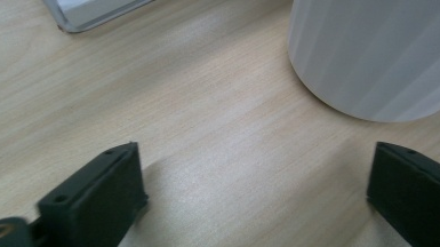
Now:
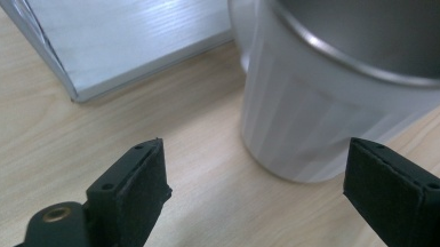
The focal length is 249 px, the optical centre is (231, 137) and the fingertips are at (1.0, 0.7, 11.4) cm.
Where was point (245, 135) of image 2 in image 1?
[295, 66]
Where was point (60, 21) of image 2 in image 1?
out of view
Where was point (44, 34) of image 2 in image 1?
out of view
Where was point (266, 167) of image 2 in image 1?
[330, 105]
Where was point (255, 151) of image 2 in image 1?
[312, 86]
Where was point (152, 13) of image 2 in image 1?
out of view
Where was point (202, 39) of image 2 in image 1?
out of view
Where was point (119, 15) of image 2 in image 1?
out of view
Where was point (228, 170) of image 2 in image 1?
[273, 110]
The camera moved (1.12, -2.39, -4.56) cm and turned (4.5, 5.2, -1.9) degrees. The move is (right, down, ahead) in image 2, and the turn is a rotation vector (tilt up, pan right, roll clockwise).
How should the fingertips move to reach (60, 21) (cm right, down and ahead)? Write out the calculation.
Same point in image 1: out of view, so can't triangulate
Depth ~ 18.9 cm
Right of the camera ~ -13.1 cm
Down from the camera ~ -8.9 cm
Offset = (right, down, depth) - fingertips = (-13.1, -8.9, 18.9) - (1.0, 0.7, 11.4) = (-14.1, -9.6, 7.5) cm
Between the fingers? no
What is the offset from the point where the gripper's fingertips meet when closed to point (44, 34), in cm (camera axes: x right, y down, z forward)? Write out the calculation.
Same point in image 1: out of view, so can't triangulate
Depth ~ 18.4 cm
Right of the camera ~ -14.0 cm
Down from the camera ~ -7.7 cm
Offset = (right, down, depth) - fingertips = (-14.0, -7.7, 18.4) - (1.0, 0.7, 11.4) = (-15.0, -8.4, 7.0) cm
Between the fingers? no
